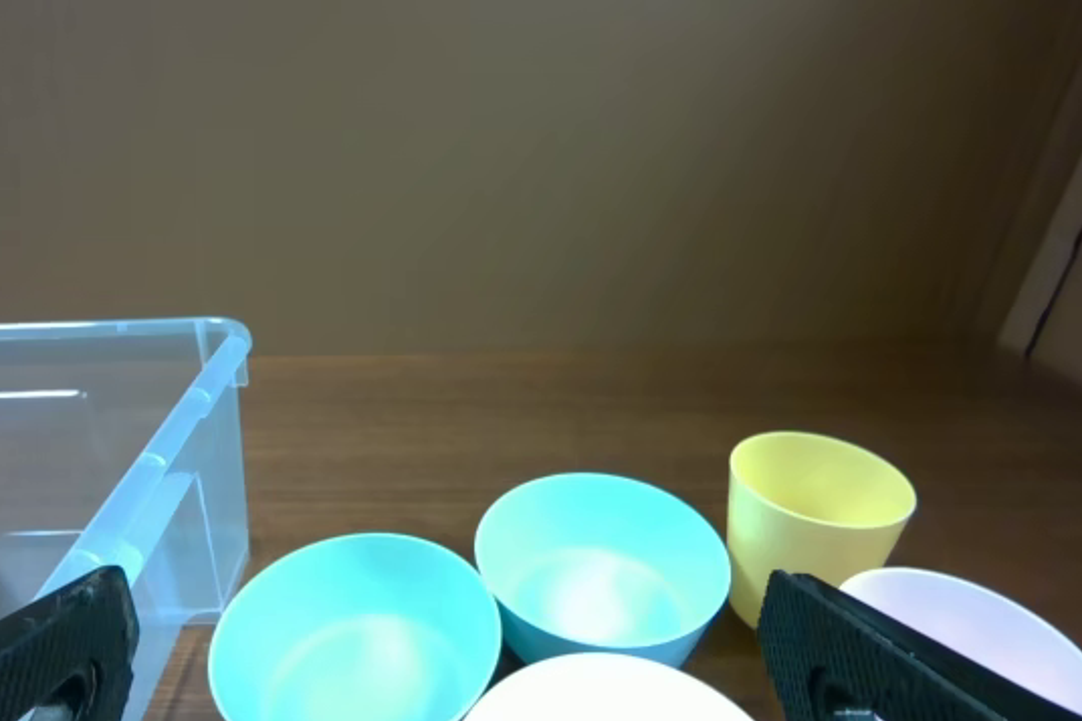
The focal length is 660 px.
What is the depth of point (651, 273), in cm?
62.1
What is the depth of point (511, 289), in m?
0.62
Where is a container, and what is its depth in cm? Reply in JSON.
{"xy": [51, 431], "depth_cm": 36.1}
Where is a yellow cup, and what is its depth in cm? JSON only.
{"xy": [822, 497], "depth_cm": 33.8}
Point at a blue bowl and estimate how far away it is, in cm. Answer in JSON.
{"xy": [356, 643], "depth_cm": 31.7}
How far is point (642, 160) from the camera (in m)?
0.57
